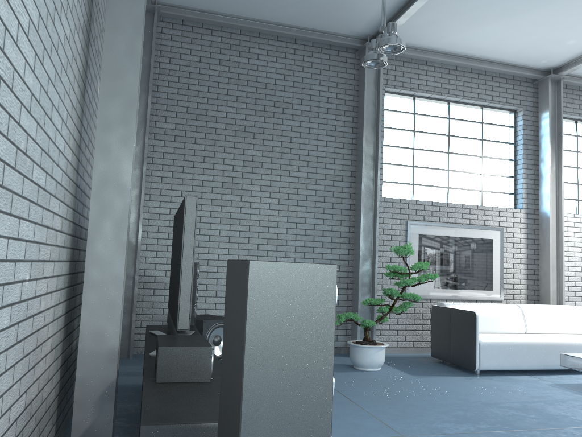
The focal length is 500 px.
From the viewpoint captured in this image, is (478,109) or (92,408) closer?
(92,408)

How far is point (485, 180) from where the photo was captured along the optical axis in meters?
7.28

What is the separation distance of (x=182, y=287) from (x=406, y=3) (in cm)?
433

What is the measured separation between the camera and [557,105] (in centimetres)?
721

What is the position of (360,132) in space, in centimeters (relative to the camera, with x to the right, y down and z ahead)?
(88, -108, 637)

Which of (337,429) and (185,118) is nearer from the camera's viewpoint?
(337,429)

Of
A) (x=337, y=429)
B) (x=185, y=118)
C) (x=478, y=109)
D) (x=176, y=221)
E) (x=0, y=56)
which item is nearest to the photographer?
(x=0, y=56)

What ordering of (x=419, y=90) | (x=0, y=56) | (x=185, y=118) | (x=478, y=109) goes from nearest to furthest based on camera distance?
(x=0, y=56) < (x=185, y=118) < (x=419, y=90) < (x=478, y=109)

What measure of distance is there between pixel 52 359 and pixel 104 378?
0.30 metres

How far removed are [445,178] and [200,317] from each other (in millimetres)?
3923

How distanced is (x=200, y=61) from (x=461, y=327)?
4.31m

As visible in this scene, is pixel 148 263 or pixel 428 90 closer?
pixel 148 263

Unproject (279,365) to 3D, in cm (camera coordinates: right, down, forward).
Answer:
(-3, 35, 119)

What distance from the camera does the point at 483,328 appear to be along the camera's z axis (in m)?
5.91

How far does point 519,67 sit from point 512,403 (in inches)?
193

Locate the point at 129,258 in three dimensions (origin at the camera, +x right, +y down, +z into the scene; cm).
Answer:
(-176, 43, 549)

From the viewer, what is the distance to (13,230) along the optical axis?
163 cm

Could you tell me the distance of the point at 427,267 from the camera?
5.23m

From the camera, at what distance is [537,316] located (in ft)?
20.3

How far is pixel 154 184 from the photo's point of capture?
584 centimetres

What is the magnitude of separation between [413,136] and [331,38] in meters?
1.76

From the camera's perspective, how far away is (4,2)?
1372 millimetres

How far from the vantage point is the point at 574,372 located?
5.65m
